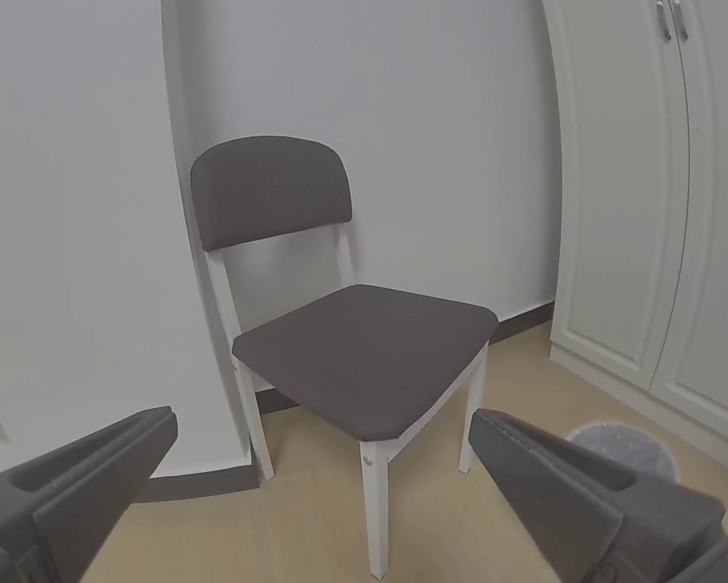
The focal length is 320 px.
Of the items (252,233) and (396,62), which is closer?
(252,233)

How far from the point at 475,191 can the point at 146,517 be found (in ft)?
4.388

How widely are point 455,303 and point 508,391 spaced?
563 mm

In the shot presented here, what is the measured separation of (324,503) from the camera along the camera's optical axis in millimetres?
695

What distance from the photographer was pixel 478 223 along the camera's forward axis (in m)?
1.086

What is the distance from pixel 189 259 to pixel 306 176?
304 millimetres

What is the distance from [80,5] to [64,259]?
0.470 m

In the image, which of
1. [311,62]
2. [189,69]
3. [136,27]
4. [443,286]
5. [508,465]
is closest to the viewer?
[508,465]

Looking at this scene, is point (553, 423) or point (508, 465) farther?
point (553, 423)

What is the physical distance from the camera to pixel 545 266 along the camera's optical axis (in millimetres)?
1294

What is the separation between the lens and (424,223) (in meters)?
1.003

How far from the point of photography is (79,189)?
16.01 inches

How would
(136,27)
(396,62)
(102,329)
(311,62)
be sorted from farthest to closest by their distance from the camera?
1. (396,62)
2. (311,62)
3. (102,329)
4. (136,27)

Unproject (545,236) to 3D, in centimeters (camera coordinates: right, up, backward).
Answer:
(75.0, 20.8, -124.2)

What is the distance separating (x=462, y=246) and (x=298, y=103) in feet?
2.277

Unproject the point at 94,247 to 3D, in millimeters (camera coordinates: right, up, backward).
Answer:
(-473, 68, -448)

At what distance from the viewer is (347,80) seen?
30.44 inches

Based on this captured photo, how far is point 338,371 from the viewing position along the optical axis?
47.3cm

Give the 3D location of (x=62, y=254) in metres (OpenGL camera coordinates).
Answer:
(-0.536, 0.053, -0.426)

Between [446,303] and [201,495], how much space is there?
0.745 metres

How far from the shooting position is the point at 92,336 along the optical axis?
49.1 cm

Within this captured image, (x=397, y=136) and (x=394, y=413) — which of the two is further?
(x=397, y=136)

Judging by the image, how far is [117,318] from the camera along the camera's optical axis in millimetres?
502
